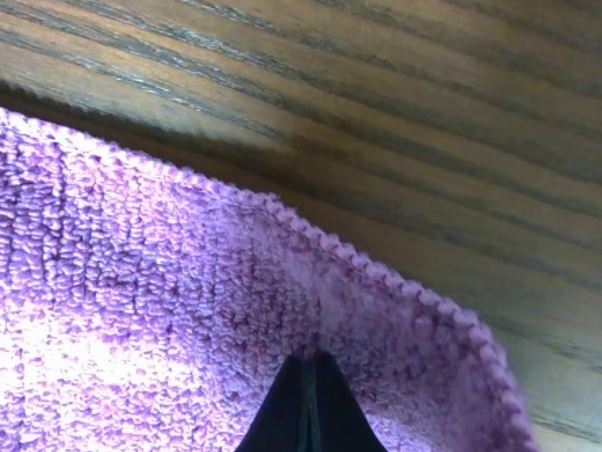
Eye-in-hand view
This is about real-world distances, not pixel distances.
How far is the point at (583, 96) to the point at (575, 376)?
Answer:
about 6.2cm
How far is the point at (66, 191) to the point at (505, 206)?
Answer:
about 8.7cm
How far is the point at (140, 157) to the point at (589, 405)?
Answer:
about 11.3cm
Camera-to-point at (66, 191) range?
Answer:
about 8.7cm
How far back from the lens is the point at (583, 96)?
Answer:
about 8.2cm
